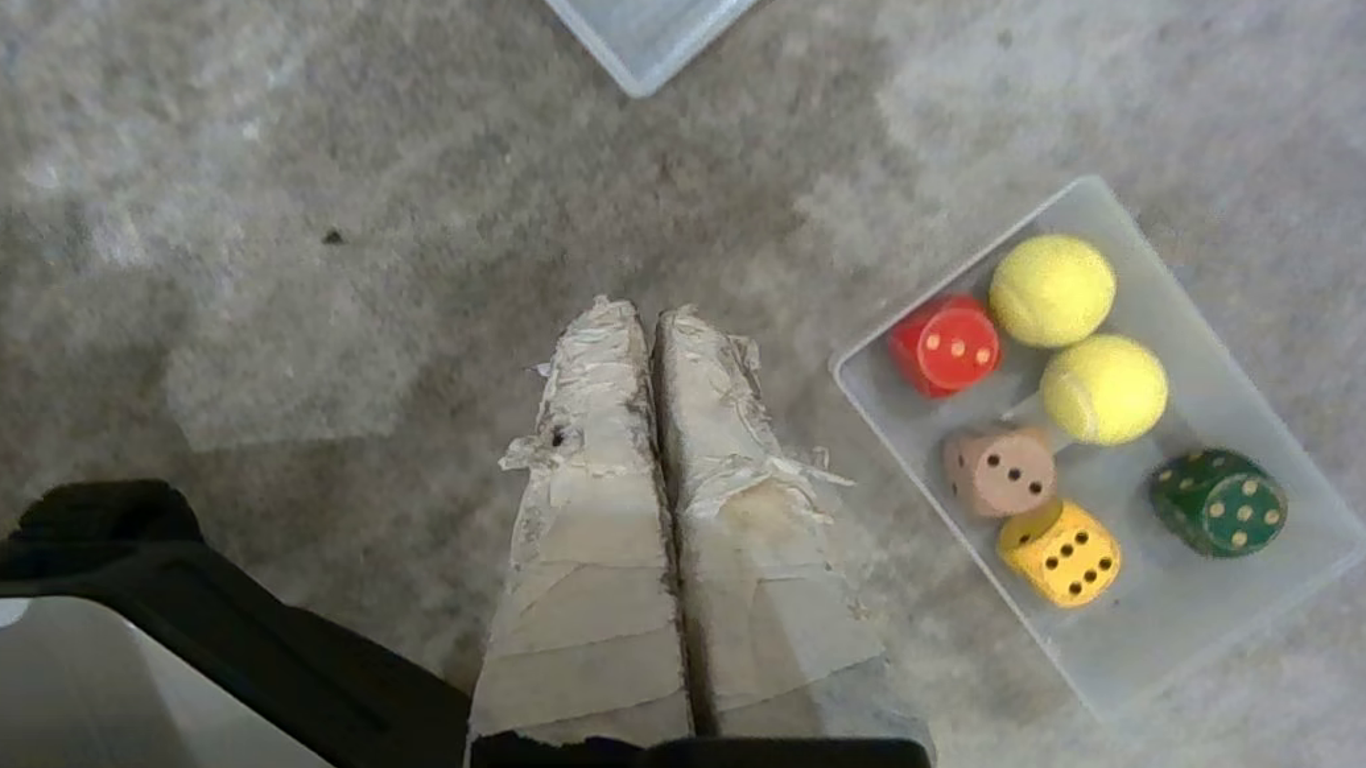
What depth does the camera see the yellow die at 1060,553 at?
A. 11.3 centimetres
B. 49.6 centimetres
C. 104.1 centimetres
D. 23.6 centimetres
B. 49.6 centimetres

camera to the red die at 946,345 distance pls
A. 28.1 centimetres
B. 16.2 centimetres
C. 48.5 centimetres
C. 48.5 centimetres

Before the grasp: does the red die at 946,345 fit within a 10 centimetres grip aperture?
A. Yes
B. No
A. Yes

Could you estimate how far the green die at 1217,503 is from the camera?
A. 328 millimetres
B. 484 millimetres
B. 484 millimetres

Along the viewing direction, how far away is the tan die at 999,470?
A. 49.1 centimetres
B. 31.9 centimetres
A. 49.1 centimetres

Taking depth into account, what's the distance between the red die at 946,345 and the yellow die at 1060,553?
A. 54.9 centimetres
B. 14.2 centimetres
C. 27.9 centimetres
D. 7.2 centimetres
B. 14.2 centimetres

